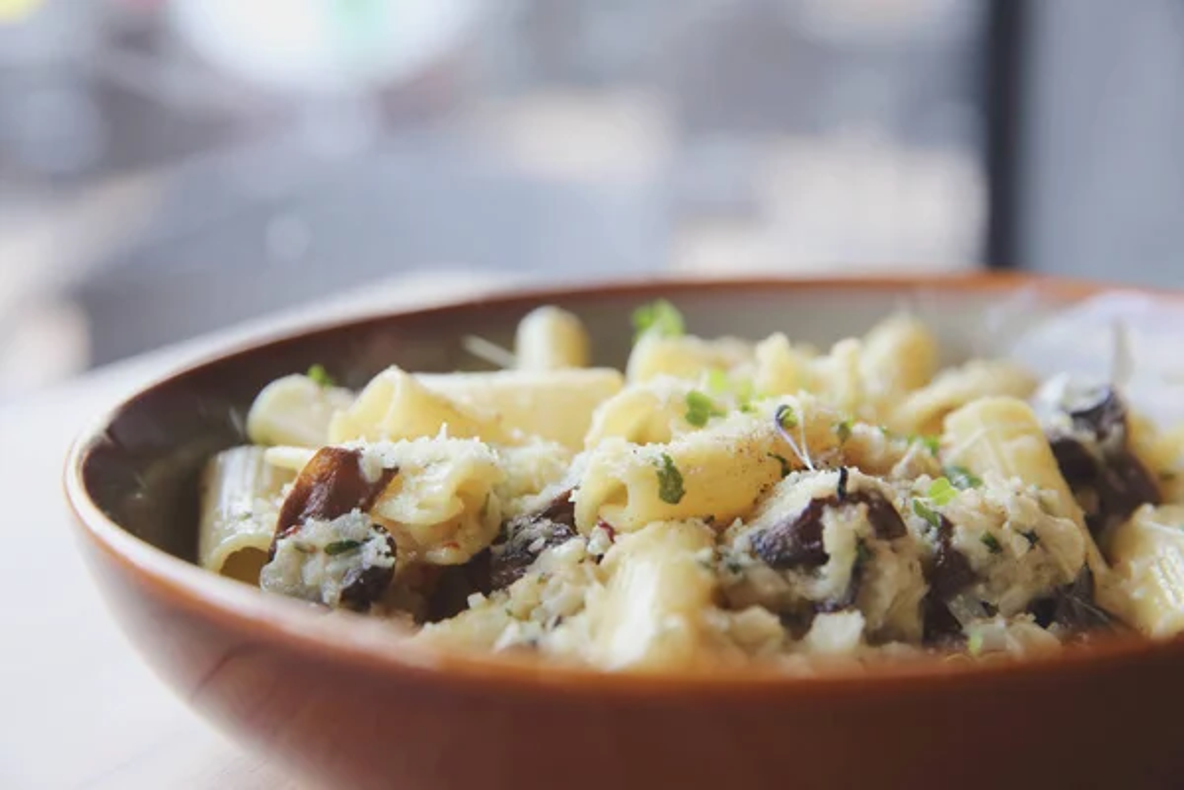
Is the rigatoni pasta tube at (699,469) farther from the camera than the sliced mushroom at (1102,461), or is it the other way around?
the sliced mushroom

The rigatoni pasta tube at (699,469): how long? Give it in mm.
43 mm

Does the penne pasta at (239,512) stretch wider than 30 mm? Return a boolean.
false

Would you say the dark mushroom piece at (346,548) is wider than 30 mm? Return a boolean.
false

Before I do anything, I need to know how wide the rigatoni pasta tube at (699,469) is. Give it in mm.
15 mm

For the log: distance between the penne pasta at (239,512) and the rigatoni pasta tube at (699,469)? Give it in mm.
84 mm

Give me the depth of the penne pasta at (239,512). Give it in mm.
347 mm

